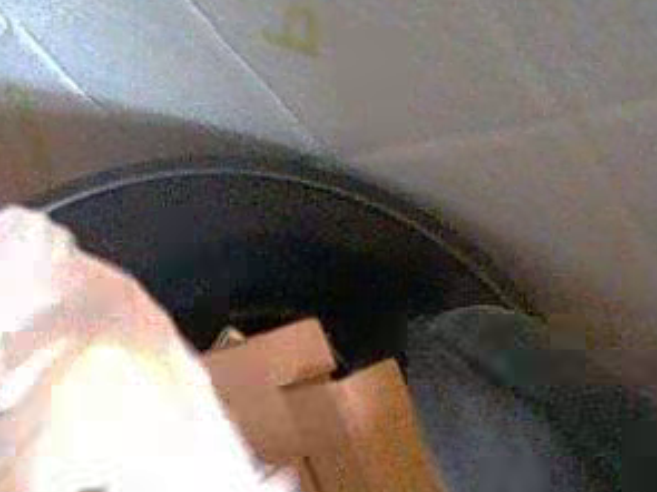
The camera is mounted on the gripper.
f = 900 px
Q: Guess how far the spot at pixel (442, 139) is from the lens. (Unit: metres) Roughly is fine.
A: 0.35
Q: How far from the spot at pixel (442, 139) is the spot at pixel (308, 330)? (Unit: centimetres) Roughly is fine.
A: 12
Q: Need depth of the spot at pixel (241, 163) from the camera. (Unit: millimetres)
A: 393
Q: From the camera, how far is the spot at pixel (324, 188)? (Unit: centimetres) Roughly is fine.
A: 37
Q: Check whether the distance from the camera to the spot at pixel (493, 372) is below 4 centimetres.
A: No
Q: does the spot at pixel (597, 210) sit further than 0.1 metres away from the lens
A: Yes
